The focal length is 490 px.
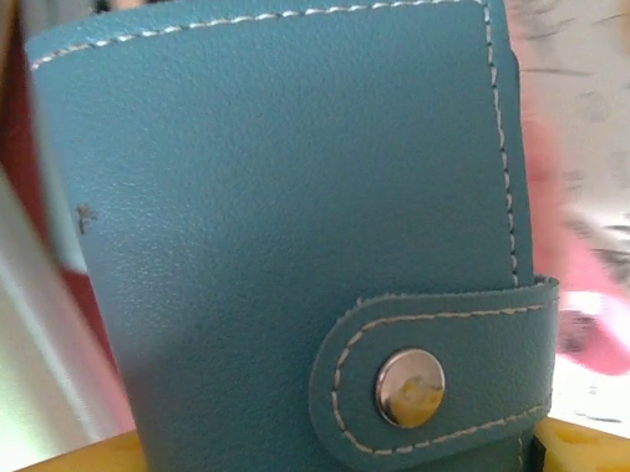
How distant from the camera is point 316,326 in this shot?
0.059m

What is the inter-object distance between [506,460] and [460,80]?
0.177ft

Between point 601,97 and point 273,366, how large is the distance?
6.44 inches

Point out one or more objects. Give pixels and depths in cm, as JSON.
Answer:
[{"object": "teal snap wallet", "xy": [284, 204], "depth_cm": 5.8}]

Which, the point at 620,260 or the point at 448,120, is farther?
the point at 620,260

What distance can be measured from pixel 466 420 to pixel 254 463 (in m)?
0.028

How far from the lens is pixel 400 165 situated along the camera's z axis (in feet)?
0.196

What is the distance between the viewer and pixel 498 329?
0.062 meters

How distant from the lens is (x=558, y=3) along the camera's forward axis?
0.170 metres

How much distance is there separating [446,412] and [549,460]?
2.4 centimetres

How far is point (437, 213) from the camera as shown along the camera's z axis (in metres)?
0.061

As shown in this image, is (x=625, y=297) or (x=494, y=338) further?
(x=625, y=297)

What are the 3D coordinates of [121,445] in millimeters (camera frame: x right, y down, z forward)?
(-31, 34, 79)

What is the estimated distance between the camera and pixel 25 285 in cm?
15.7

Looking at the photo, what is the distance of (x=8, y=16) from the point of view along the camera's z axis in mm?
205

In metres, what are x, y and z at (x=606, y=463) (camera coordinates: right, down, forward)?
(0.042, 0.033, 0.066)

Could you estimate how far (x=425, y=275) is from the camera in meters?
0.061
